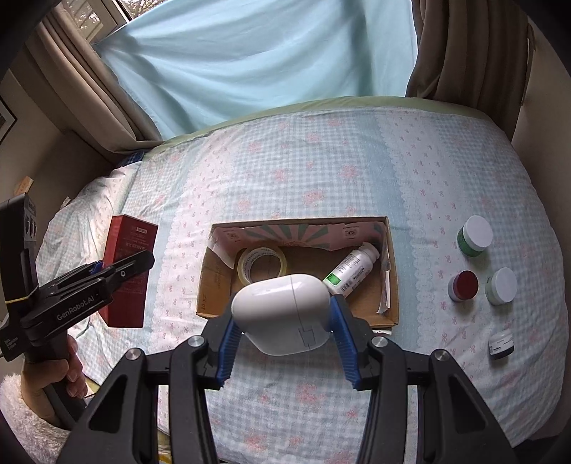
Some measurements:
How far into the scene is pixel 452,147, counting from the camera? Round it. Around 17 in
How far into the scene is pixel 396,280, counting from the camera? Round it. Around 11 in
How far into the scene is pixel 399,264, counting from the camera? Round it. Around 15 in
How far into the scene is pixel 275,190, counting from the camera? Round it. Around 20 in
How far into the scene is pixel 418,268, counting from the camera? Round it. Around 14 in
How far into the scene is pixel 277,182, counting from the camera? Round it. Around 21 in
